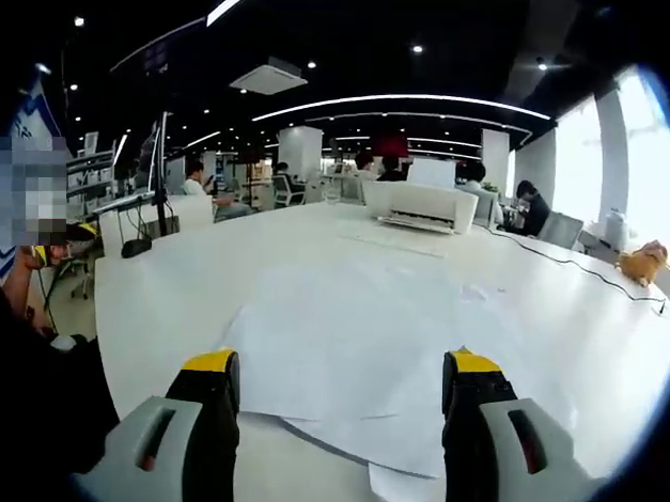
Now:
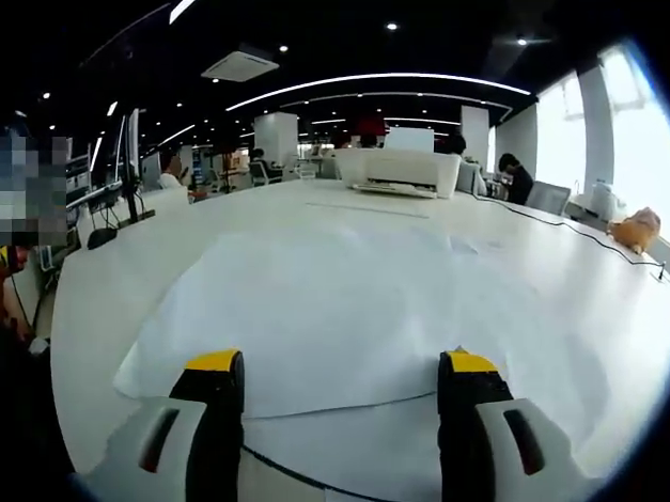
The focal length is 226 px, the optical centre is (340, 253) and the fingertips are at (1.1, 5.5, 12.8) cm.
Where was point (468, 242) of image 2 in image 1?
[477, 287]
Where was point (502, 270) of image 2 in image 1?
[504, 316]
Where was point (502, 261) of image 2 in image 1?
[506, 306]
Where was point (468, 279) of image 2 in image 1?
[472, 322]
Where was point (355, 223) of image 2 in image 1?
[376, 261]
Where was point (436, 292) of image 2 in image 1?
[445, 332]
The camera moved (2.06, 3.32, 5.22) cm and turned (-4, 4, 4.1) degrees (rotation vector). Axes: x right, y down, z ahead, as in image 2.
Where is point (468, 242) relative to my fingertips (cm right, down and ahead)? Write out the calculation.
Match in image 1: (477, 287)
Lens distortion: too large to triangulate
Depth by eye ≈ 29.3 cm
Right of the camera ≈ 18.9 cm
Down from the camera ≈ -1.5 cm
Offset = (right, down, depth) - fingertips = (18.9, -1.5, 29.3) - (1.1, 5.5, 12.8) = (17.8, -7.0, 16.5) cm
Between the fingers? no
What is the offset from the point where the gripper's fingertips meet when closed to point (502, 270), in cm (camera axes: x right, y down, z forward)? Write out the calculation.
Match in image 1: (504, 316)
Lens distortion: too large to triangulate
Depth by eye ≈ 21.0 cm
Right of the camera ≈ 18.7 cm
Down from the camera ≈ 2.0 cm
Offset = (right, down, depth) - fingertips = (18.7, 2.0, 21.0) - (1.1, 5.5, 12.8) = (17.6, -3.5, 8.2) cm
Between the fingers? no
